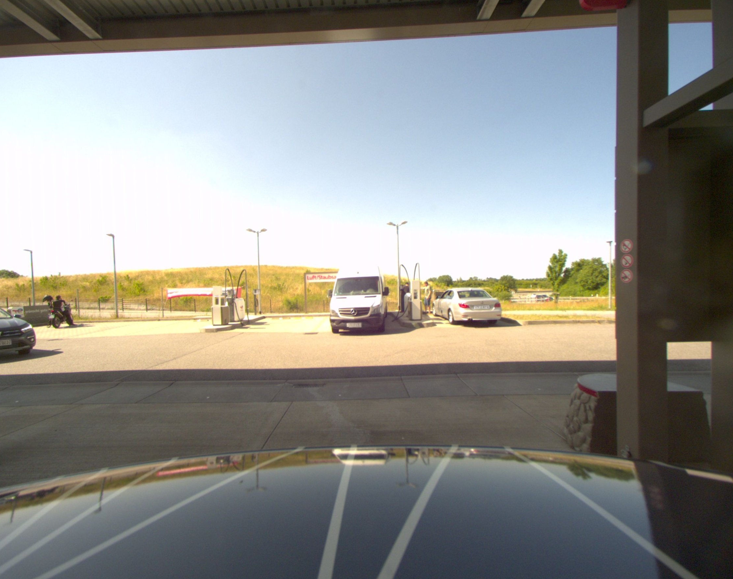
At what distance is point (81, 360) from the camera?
25.1ft

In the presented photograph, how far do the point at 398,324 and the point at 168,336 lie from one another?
9.44m

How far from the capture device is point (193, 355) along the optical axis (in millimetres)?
8104

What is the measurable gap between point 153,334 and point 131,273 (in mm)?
48677

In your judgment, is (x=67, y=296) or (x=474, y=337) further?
(x=67, y=296)

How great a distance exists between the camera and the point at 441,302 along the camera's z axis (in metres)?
13.8

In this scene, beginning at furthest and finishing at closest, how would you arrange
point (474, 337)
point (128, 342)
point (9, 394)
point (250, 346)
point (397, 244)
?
point (397, 244), point (128, 342), point (474, 337), point (250, 346), point (9, 394)

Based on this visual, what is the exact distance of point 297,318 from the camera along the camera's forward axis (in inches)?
644

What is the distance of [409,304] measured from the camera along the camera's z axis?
12.2 meters

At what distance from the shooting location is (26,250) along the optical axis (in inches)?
775

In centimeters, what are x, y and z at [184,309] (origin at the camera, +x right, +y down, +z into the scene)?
(-2073, 233, 3306)

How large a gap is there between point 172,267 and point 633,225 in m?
70.9

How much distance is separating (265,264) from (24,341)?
6043 cm

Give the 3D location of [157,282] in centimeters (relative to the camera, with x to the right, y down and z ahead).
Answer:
(-3127, -107, 4340)

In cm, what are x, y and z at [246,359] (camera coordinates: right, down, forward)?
(-309, 180, 749)

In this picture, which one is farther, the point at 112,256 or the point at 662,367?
the point at 112,256

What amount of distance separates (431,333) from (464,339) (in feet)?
5.00

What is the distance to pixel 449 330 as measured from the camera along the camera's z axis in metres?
11.4

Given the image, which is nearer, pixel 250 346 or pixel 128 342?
pixel 250 346

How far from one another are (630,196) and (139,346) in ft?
40.4

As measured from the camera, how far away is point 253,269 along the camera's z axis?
186ft

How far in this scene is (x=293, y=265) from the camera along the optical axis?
237 ft

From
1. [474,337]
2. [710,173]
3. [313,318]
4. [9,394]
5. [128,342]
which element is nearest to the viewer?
[710,173]
